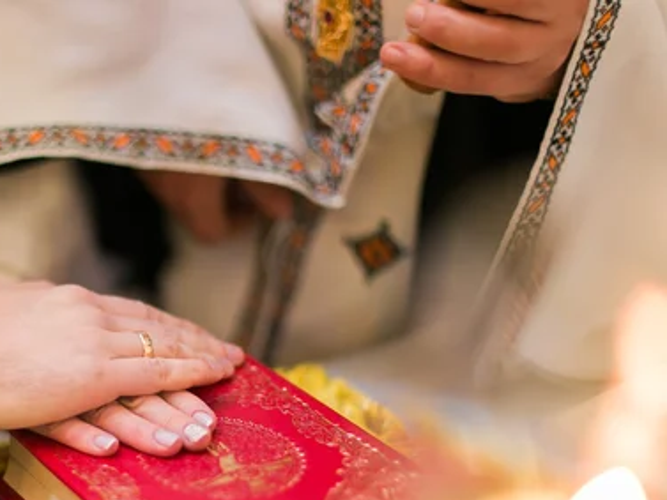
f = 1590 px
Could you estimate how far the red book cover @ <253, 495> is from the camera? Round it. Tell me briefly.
The estimated depth of the red book cover @ <253, 495> from the camera is 30 inches.
